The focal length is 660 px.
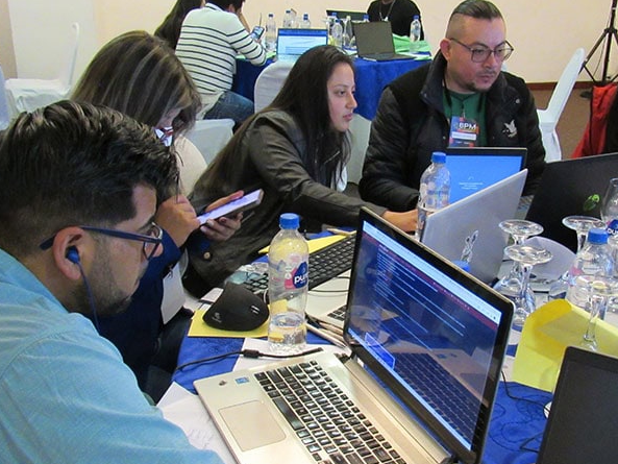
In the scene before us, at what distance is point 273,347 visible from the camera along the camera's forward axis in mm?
1409

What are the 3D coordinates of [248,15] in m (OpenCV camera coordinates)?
(-0.67, -2.40, 7.25)

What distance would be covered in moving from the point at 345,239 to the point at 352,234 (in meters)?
0.05

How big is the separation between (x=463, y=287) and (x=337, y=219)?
1.06 meters

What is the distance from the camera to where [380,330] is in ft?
4.21

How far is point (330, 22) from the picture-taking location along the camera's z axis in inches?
226

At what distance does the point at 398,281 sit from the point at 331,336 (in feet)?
0.97

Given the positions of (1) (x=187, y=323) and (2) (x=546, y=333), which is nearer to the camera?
(2) (x=546, y=333)

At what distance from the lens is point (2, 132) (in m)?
0.97

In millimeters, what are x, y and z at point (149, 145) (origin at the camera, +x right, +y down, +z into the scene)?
(-243, -132, 1004)

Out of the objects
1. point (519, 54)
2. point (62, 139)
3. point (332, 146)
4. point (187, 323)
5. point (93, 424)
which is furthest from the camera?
point (519, 54)

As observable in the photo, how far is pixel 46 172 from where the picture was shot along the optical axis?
0.92 m

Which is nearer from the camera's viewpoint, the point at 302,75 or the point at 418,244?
the point at 418,244

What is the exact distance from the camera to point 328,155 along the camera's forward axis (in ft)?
7.80

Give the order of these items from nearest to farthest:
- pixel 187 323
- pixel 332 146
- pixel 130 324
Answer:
pixel 130 324 → pixel 187 323 → pixel 332 146

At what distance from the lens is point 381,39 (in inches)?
200

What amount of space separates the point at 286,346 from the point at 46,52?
19.2ft

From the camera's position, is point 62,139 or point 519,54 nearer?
point 62,139

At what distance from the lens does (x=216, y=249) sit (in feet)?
6.96

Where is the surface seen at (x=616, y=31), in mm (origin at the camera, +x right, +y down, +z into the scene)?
(3834, -2495, 8081)

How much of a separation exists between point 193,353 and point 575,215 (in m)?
1.10

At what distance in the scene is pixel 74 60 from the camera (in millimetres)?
5144

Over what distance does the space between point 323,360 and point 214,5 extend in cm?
460
